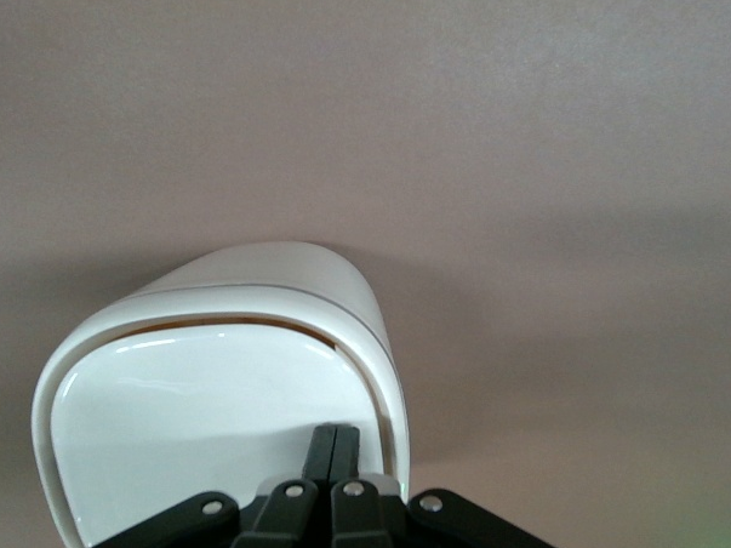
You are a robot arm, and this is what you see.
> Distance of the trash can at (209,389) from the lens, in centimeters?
14
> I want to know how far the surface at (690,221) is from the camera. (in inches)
11
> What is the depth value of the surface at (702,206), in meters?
0.27
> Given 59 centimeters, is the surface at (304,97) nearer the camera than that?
Yes.
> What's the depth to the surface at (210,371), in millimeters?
142
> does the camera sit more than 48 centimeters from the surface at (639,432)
No.
